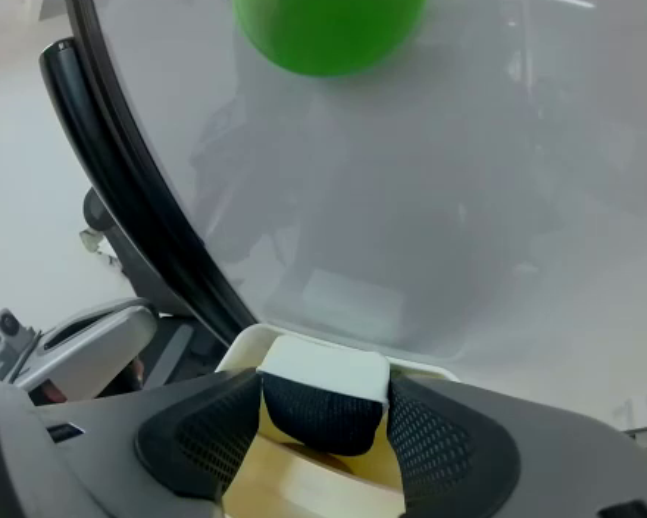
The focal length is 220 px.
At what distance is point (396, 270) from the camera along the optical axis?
92mm

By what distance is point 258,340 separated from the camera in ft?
0.488

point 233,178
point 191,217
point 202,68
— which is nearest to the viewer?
point 202,68

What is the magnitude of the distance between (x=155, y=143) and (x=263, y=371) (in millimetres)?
122

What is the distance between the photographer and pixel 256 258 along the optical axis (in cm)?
11.9

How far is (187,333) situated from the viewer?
1.690 ft

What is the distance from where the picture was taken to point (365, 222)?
0.268 feet

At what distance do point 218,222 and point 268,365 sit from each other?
0.076m

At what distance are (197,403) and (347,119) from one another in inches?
4.15

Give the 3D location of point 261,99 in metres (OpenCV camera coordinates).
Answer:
(-0.020, -0.051, 0.061)

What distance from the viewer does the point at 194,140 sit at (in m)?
0.080

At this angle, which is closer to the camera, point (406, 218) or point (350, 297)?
point (406, 218)

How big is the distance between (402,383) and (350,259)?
0.058 m

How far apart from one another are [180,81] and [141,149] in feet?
0.152

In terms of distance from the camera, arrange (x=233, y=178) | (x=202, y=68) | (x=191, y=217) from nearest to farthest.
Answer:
(x=202, y=68)
(x=233, y=178)
(x=191, y=217)

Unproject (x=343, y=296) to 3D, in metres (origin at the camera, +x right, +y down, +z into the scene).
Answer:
(0.010, 0.020, 0.116)

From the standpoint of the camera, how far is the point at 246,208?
3.84 inches

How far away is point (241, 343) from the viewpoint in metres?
0.140

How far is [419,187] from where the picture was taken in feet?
0.215

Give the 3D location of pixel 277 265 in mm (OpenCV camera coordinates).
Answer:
(-25, 4, 117)

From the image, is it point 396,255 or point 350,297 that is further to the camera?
point 350,297

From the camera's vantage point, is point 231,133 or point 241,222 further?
point 241,222

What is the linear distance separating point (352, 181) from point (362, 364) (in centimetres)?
8.0
